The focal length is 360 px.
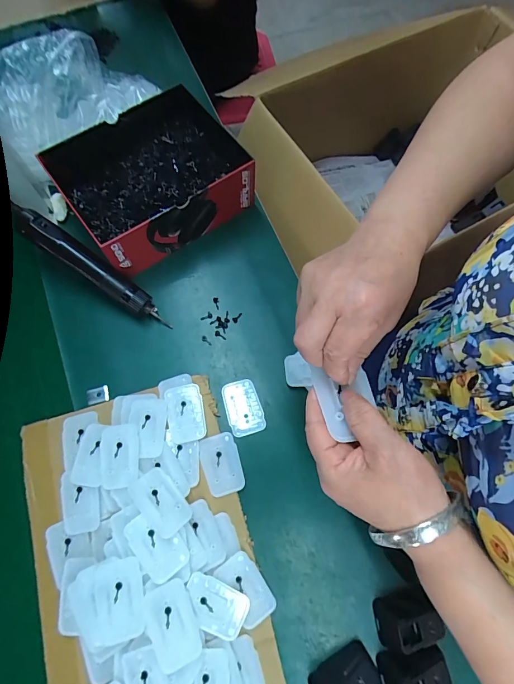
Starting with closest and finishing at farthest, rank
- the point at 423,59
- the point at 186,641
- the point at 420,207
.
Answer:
the point at 420,207 → the point at 186,641 → the point at 423,59

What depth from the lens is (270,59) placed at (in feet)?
3.701

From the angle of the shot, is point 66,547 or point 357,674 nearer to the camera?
point 357,674

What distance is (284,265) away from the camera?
1.791 feet

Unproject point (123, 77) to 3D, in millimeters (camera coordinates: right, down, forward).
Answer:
(-222, -440, 596)

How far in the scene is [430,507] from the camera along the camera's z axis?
8.23 inches

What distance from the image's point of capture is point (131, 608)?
1.180ft

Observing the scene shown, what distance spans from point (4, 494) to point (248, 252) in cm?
46.5

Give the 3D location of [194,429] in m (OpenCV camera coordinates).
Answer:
(-0.078, 0.109, 0.446)

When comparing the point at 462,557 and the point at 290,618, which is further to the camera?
the point at 290,618

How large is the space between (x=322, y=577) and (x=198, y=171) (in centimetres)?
60.0

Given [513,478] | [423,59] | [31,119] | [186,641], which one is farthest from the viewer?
[423,59]

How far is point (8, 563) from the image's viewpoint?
453 millimetres

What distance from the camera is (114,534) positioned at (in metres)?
0.395

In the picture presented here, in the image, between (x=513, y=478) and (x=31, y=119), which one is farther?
(x=31, y=119)

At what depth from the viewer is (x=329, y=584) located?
40.9cm

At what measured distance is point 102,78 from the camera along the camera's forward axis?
55.6 centimetres

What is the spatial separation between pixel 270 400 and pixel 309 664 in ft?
0.938

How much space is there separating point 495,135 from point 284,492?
409 mm

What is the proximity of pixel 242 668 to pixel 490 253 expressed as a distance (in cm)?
44.9

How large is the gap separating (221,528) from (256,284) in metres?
0.326

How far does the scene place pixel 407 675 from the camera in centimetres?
35.7

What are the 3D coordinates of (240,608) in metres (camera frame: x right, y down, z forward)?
(-0.018, 0.287, 0.386)
